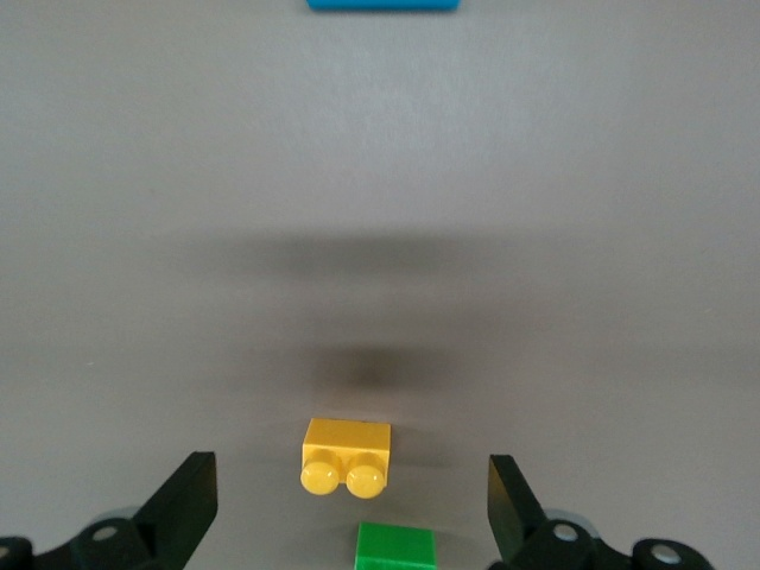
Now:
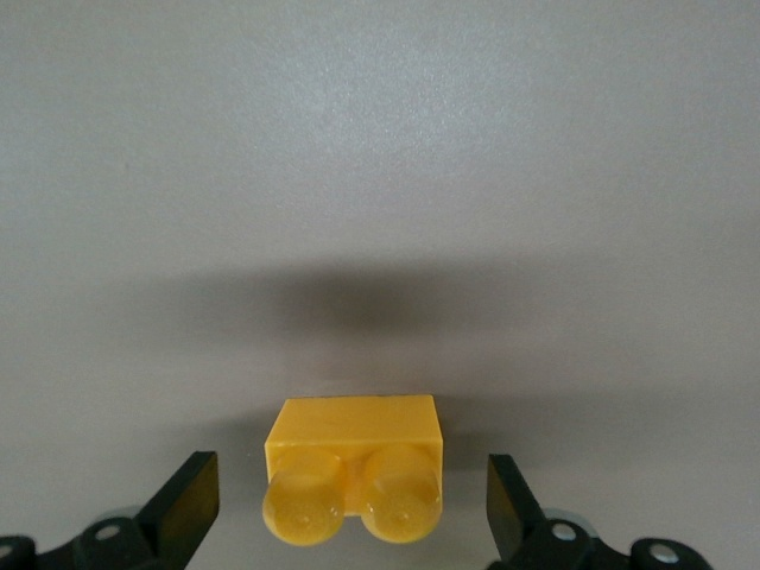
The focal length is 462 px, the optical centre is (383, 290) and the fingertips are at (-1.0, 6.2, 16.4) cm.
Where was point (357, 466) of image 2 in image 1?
[347, 461]
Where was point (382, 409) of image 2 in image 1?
[362, 429]
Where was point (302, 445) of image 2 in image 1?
[320, 447]
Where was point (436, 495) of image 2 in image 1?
[382, 478]
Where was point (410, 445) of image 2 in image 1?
[373, 452]
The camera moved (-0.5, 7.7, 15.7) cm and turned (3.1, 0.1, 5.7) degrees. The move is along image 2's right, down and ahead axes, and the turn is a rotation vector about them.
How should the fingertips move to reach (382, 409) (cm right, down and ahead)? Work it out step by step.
In image 1: (362, 429)
Lens distortion: small
Without the rotation = (362, 429) rotated by (-3.1, -0.1, -5.7) degrees = (376, 458)
Parallax in y = 458 - 409 = 49 px
Pixels from centre = 458 - 290 = 168 px
Depth = (focal length * move down - pixels from centre * move ahead) / parallax = (462 * 7.7 - 168 * 15.7) / 49 = (3557.4 - 2637.6) / 49 = 919.8 / 49 = 18.8 cm
Right of the camera = (x - centre x) * depth / focal length = (382 - 383) * 18.8 / 462 = 0.0 cm
Down from the camera = (y - centre y) * depth / focal length = (409 - 290) * 18.8 / 462 = 4.8 cm
From the fingertips = (right, down, depth) - fingertips = (0.0, 4.8, 18.8) - (-1.0, 6.2, 16.4) = (1.0, -1.4, 2.4) cm
Between the fingers? no
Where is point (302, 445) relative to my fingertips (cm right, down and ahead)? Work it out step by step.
In image 1: (320, 447)
Lens distortion: small
Without the rotation = (320, 447) rotated by (-3.1, -0.1, -5.7) degrees = (335, 481)
Parallax in y = 481 - 445 = 36 px
Pixels from centre = 481 - 290 = 191 px
Depth = (focal length * move down - pixels from centre * move ahead) / parallax = (462 * 7.7 - 191 * 15.7) / 36 = (3557.4 - 2998.7) / 36 = 558.7 / 36 = 15.5 cm
Right of the camera = (x - centre x) * depth / focal length = (302 - 383) * 15.5 / 462 = -2.7 cm
Down from the camera = (y - centre y) * depth / focal length = (445 - 290) * 15.5 / 462 = 5.2 cm
From the fingertips = (right, down, depth) - fingertips = (-2.7, 5.2, 15.5) - (-1.0, 6.2, 16.4) = (-1.7, -1.0, -0.9) cm
Between the fingers? maybe
